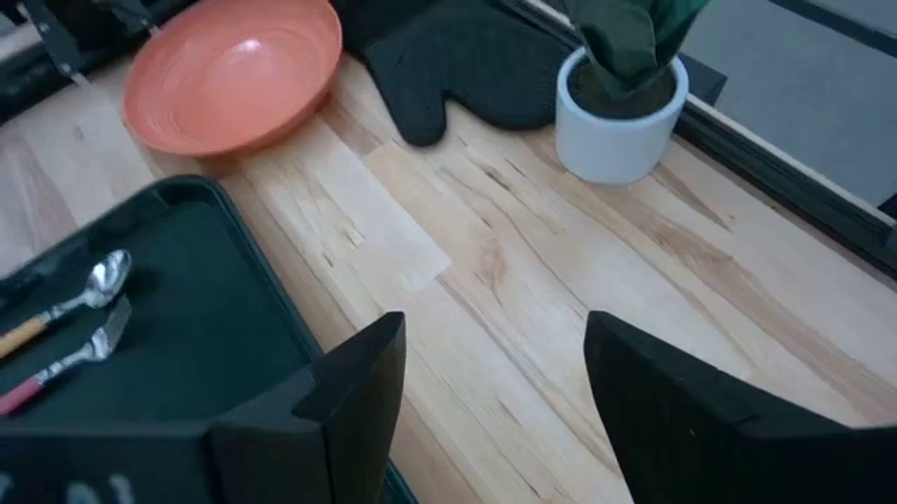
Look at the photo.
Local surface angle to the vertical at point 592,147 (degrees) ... 0
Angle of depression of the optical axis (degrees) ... 63
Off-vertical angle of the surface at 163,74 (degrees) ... 58
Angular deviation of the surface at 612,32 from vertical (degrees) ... 19
